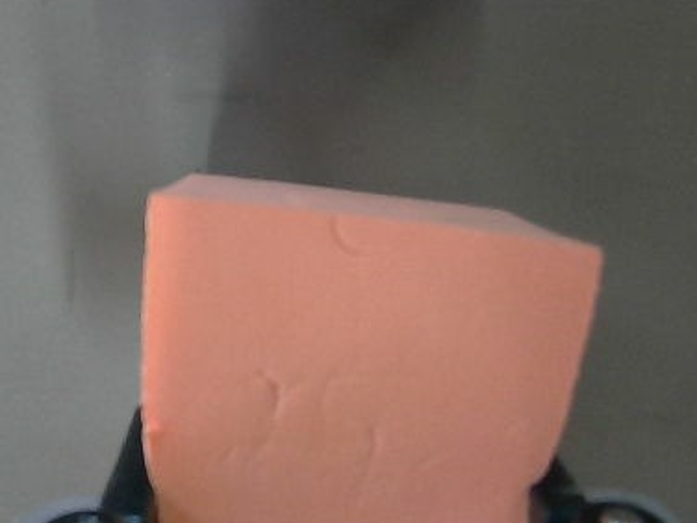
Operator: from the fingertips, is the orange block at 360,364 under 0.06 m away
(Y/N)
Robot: Y
